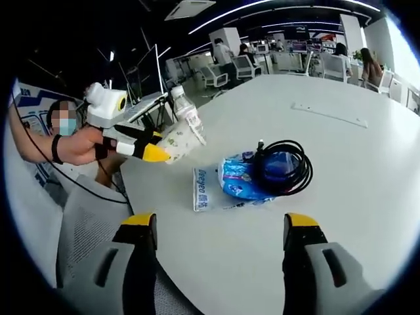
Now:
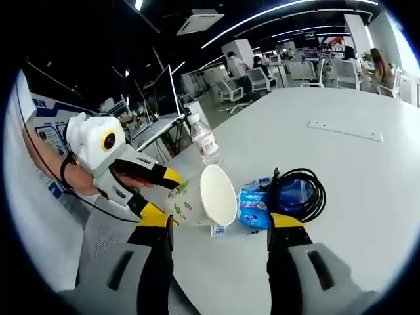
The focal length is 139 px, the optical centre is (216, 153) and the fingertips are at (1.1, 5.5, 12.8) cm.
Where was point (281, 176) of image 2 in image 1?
[266, 148]
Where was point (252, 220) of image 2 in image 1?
[237, 190]
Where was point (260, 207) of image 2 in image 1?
[245, 179]
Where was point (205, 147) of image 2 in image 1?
[188, 120]
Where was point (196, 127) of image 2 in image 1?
[180, 101]
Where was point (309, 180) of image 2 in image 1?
[295, 153]
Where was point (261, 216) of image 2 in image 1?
[246, 188]
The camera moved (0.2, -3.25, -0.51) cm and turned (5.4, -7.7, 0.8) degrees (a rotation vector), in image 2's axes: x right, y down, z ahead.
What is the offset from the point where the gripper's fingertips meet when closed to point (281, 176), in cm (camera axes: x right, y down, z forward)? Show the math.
In image 1: (266, 148)
Lens distortion: too large to triangulate
Depth ≈ 24.0 cm
Right of the camera ≈ 12.4 cm
Down from the camera ≈ 4.4 cm
Offset = (right, down, depth) − fingertips = (12.4, 4.4, 24.0) − (1.1, 5.5, 12.8) = (11.3, -1.1, 11.2) cm
Would closing now pinch that exact spot? no
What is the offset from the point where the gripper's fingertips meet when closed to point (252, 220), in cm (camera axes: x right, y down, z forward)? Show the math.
In image 1: (237, 190)
Lens distortion: too large to triangulate
Depth ≈ 19.9 cm
Right of the camera ≈ 5.9 cm
Down from the camera ≈ 10.8 cm
Offset = (right, down, depth) − fingertips = (5.9, 10.8, 19.9) − (1.1, 5.5, 12.8) = (4.8, 5.3, 7.1) cm
Would closing now pinch that exact spot? no
